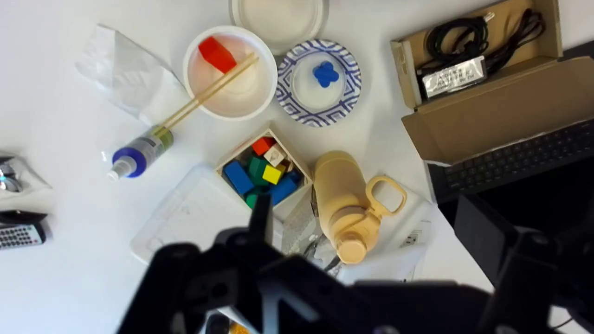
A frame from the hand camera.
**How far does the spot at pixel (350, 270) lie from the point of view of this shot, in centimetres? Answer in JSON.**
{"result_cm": 60.9}

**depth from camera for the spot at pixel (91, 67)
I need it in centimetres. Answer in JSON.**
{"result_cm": 59.6}

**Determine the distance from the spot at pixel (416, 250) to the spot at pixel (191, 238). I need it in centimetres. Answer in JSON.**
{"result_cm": 47.4}

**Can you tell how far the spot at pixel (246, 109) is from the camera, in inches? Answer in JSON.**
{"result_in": 23.9}

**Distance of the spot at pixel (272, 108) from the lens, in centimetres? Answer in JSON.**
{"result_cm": 63.0}

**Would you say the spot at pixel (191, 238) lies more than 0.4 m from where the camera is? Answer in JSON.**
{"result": true}

